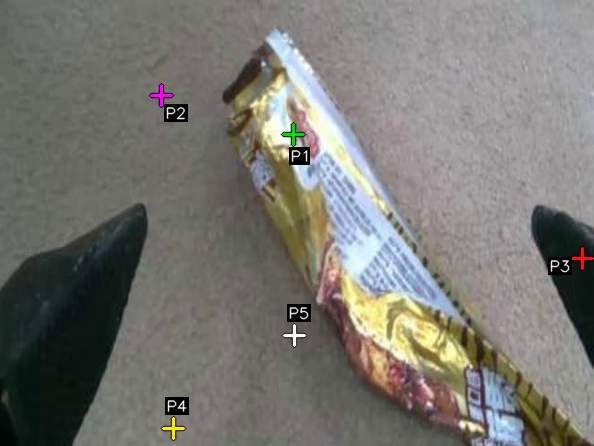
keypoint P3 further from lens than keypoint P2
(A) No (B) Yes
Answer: A
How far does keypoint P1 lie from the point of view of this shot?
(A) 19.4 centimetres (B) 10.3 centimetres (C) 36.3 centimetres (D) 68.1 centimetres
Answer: A
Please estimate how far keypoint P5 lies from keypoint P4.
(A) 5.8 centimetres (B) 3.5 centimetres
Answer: A
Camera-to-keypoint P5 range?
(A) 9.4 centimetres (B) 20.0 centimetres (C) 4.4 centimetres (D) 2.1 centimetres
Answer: B
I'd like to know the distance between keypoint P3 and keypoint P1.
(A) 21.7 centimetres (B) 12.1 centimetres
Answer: B
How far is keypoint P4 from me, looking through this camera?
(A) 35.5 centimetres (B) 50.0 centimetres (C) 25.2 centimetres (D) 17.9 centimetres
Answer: D
